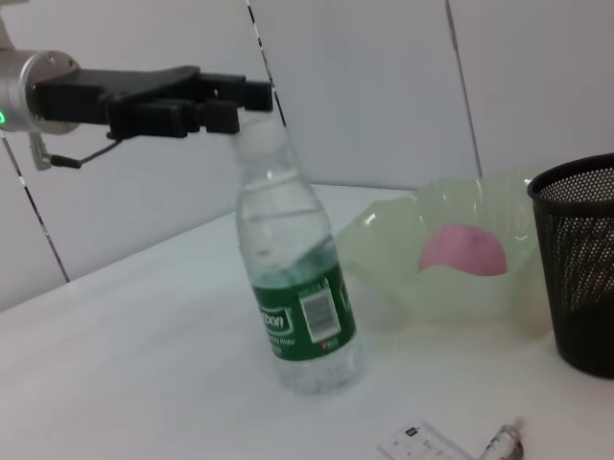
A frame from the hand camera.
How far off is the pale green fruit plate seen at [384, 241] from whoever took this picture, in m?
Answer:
0.516 meters
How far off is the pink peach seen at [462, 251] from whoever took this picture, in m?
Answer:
0.433 meters
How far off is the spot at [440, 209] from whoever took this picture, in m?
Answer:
0.538 meters
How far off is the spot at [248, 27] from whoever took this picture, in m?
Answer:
0.920 meters
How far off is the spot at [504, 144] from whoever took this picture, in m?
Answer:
0.623 meters
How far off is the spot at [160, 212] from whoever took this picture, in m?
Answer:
0.901 meters
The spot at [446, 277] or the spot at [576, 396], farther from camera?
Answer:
The spot at [446, 277]
